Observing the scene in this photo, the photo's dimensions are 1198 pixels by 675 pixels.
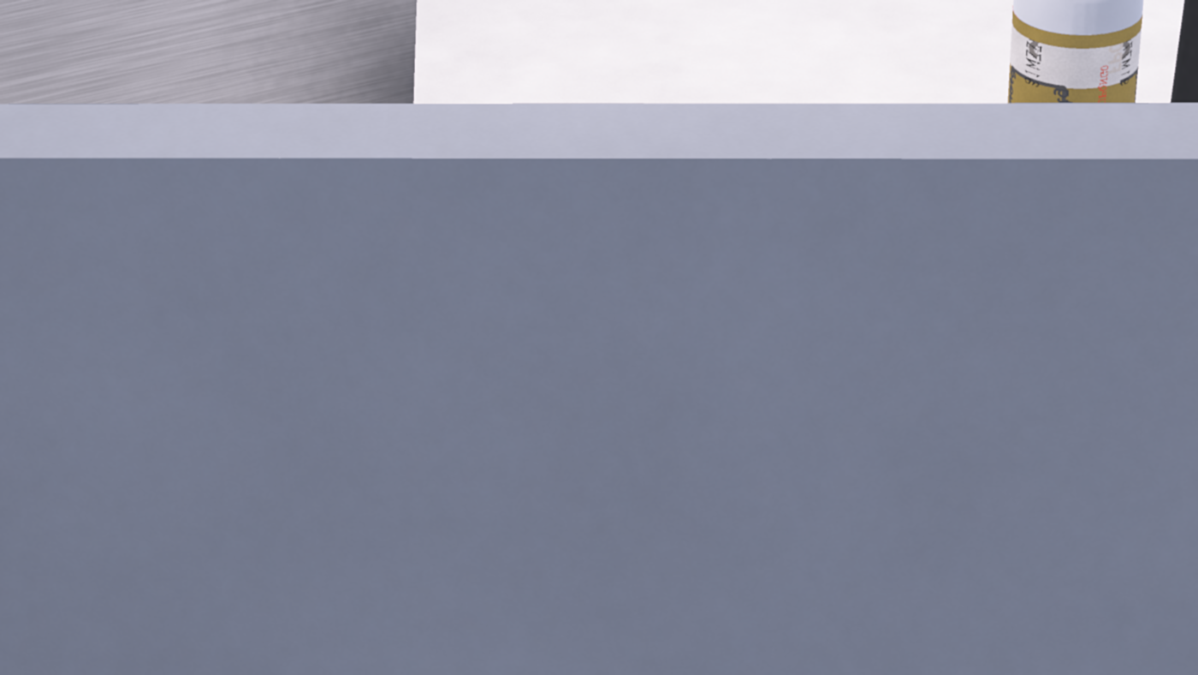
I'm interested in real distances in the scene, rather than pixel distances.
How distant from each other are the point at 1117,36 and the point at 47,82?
40.5cm

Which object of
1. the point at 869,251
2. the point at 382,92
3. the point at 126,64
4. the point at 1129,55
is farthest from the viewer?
the point at 1129,55

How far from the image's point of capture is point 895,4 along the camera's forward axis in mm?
1168

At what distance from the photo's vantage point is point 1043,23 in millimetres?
937

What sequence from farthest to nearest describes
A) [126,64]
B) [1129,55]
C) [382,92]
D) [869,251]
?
[1129,55] → [382,92] → [126,64] → [869,251]

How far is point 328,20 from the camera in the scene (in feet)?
2.675

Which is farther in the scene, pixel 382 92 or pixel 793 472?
pixel 382 92

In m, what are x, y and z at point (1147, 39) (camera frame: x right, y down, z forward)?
(0.251, -0.136, 1.124)

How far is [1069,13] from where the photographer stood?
0.930m

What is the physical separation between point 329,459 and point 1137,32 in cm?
60.3

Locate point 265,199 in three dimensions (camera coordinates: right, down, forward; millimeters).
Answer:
(-53, -22, 391)

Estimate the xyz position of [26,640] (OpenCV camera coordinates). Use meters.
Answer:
(-0.102, 0.054, 0.440)

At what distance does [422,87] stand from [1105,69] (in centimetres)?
31.9

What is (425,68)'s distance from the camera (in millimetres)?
1124

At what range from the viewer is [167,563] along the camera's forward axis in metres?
0.429

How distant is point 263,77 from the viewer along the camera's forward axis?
819mm

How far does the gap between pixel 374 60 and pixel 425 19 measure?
34.2cm

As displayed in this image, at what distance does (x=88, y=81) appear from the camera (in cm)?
78.8

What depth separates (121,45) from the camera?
78.4 cm

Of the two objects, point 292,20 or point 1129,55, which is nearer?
point 292,20

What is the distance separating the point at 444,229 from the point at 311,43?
1.445 ft

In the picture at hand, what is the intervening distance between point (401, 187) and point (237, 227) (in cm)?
2.8

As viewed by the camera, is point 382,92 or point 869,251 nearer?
point 869,251
